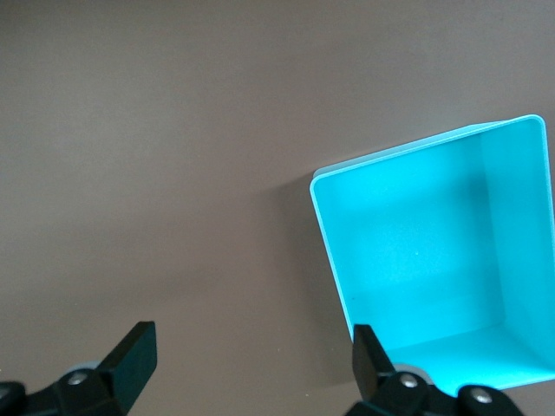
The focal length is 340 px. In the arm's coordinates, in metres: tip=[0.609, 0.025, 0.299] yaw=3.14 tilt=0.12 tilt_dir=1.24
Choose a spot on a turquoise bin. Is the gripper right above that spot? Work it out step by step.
Turquoise bin: pixel (436, 223)
Going straight down, the gripper lands at: (277, 203)
Gap right in the image: about 0.217 m
Gap up in the image: about -0.030 m
Image right, in the arm's axes = (cos(yaw), sin(yaw)) = (cos(3.14), sin(3.14)) = (-1.000, 0.002)
Image up, in the arm's axes = (-sin(yaw), cos(yaw)) = (-0.002, -1.000)
Move = gap right * image right + gap up * image up = 0.217 * (-1.000, 0.002) + (-0.030) * (-0.002, -1.000) = (-0.217, 0.030) m
Goal = tip + move = (0.609, 0.025) + (-0.217, 0.030) = (0.392, 0.055) m
Length of the move = sqrt((-0.217)^2 + 0.030^2) = 0.219 m
Lined up (within 0.02 m)? 0.219 >= 0.02, so no
